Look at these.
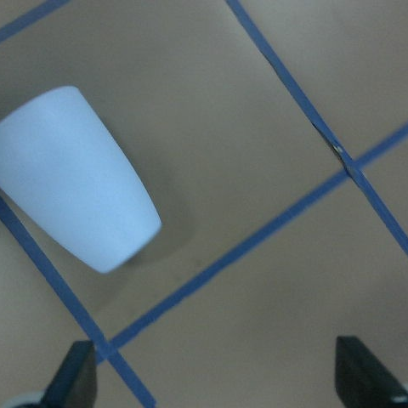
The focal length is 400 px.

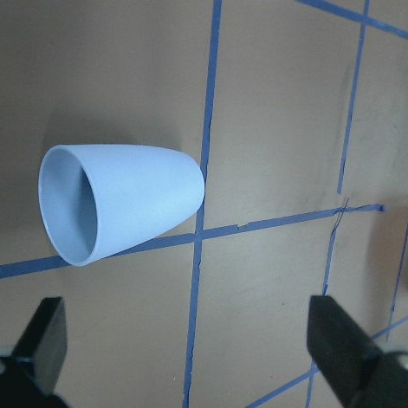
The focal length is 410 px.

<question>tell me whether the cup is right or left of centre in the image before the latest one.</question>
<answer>Left</answer>
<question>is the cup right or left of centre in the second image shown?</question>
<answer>Left</answer>
